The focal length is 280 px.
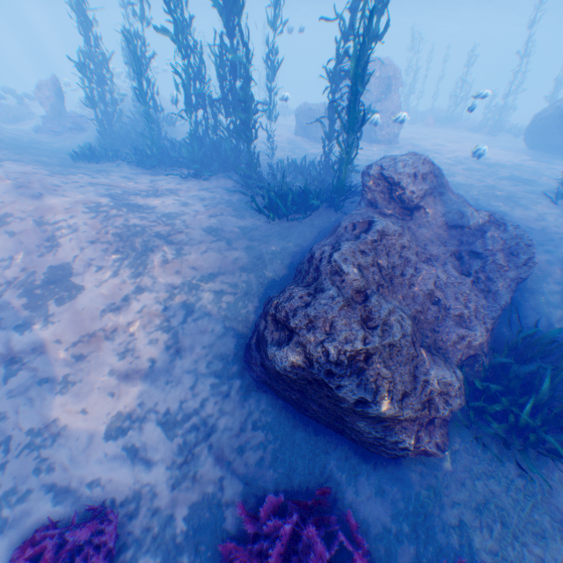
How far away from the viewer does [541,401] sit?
4.66m

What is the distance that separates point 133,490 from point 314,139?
18926mm

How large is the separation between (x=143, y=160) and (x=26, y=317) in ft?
27.7

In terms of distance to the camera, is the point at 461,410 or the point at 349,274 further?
the point at 461,410

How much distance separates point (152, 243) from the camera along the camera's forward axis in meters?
6.77

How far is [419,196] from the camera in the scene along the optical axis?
6305 millimetres

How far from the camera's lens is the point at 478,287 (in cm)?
549

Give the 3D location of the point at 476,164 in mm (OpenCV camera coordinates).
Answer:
(9745, -5829, 14078)

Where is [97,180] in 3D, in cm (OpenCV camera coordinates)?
(-602, -329, 920)

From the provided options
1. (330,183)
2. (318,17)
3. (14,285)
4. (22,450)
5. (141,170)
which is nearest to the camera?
(22,450)

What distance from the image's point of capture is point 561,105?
47.9ft

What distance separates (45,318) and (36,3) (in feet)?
253

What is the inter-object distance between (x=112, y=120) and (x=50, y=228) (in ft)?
33.6

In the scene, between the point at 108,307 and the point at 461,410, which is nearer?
the point at 461,410

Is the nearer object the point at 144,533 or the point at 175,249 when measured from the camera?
the point at 144,533

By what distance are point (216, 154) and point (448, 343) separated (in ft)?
34.4

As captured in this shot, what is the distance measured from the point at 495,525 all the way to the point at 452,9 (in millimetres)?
64552

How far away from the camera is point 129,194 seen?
8594mm

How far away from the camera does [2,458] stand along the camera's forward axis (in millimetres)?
4266

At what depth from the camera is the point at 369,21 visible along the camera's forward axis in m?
5.95

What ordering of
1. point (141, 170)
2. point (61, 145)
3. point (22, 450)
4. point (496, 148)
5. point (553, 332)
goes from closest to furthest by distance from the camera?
point (22, 450)
point (553, 332)
point (141, 170)
point (61, 145)
point (496, 148)

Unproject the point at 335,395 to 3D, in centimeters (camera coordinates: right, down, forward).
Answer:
(73, 155, 382)

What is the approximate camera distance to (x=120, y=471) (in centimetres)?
438
